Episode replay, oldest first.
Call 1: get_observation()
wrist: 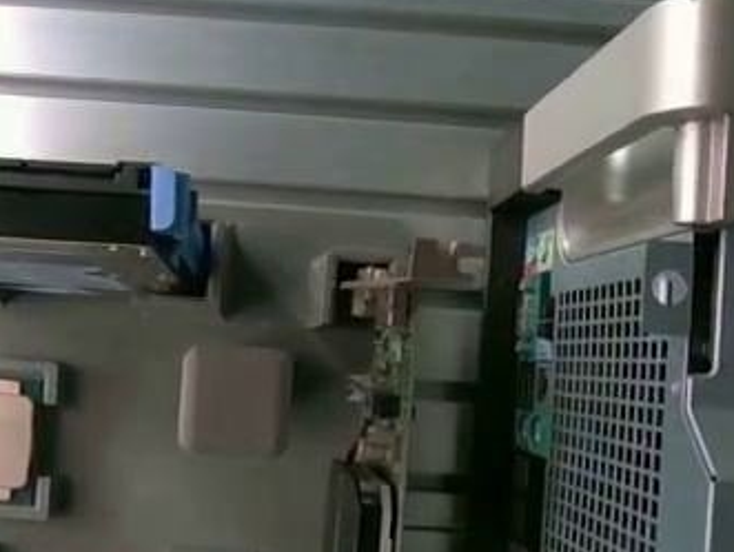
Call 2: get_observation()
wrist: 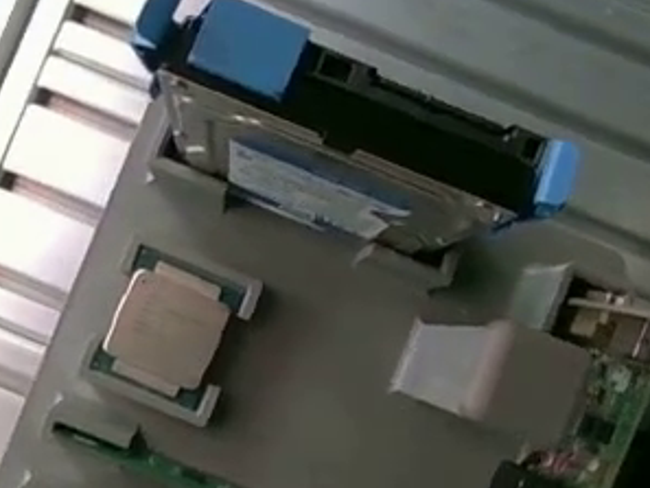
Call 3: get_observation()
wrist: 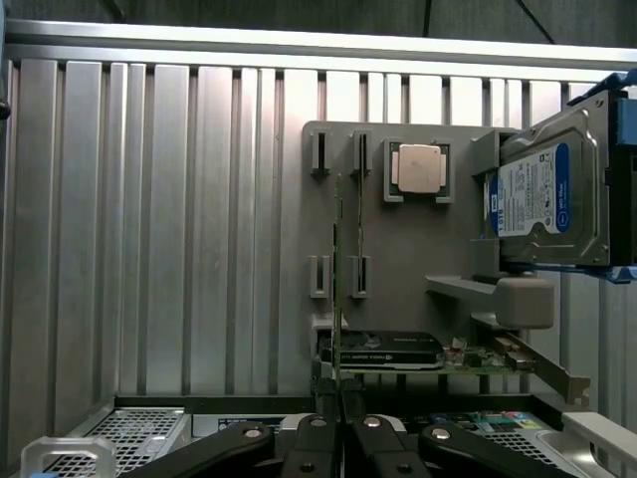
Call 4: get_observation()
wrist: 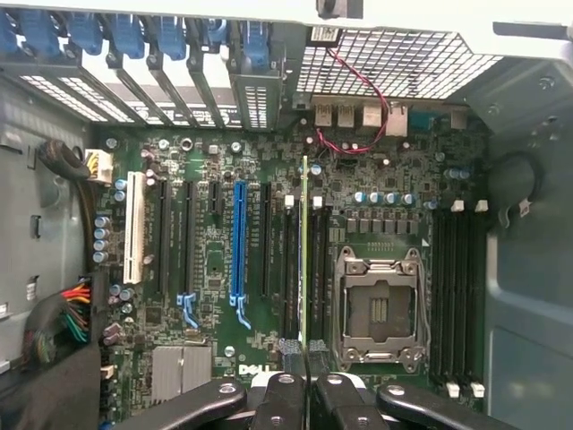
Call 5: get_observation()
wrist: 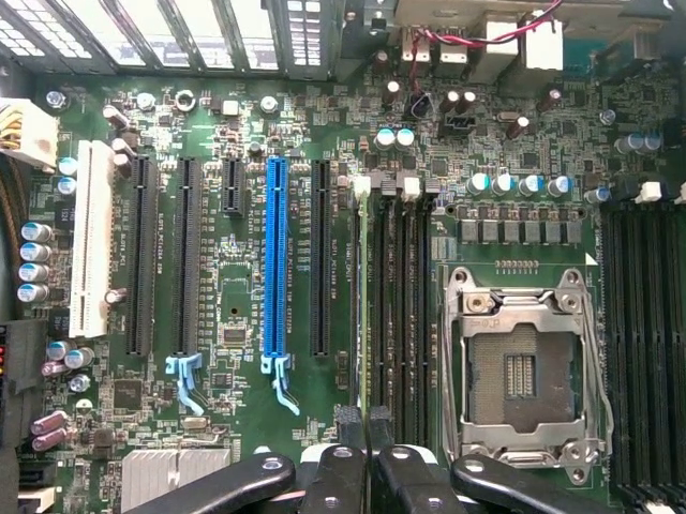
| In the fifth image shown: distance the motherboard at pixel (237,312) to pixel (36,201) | 10.7cm |
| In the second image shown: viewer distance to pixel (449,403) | 28.8cm |
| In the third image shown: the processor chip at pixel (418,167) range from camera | 34.9cm |
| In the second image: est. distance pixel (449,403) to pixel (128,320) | 13.6cm |
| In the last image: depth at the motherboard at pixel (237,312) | 19.8cm |
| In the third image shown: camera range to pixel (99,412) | 32.5cm |
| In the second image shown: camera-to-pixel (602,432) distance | 30.4cm |
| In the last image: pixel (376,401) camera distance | 19.6cm |
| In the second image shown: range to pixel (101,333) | 35.6cm |
